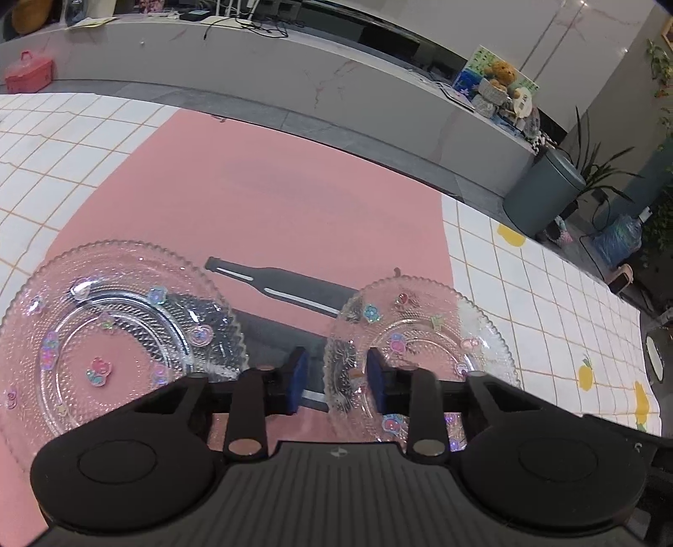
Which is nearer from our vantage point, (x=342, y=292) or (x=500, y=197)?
(x=342, y=292)

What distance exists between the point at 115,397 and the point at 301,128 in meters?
1.158

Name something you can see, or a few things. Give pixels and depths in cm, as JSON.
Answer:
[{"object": "pink mat", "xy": [269, 202], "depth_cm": 22.5}, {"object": "larger plate", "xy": [113, 332], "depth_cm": 13.4}, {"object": "bin", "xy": [542, 194], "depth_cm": 111.7}, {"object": "grey counter", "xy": [294, 75], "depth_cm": 101.6}, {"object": "smaller plate", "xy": [425, 349], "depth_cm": 19.8}]

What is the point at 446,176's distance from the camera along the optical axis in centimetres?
127.4

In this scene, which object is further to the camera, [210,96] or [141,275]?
[210,96]

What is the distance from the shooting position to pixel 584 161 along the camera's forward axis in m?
1.225

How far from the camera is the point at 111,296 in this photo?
14.3 centimetres

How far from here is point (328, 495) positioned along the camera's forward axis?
1.83 inches

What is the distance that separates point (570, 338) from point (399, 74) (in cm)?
116.4

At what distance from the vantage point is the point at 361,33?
1.075 metres

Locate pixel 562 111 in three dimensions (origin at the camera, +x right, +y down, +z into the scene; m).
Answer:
(1.189, -0.894, 1.153)

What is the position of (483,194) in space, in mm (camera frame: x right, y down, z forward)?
(682, -403, 1319)

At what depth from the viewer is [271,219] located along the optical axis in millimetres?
216

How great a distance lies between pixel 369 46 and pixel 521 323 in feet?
4.601

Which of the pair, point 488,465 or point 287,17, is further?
point 287,17

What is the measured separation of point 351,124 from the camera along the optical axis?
1.179 meters

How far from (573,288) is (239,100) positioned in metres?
1.282

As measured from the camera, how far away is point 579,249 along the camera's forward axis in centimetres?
152.1
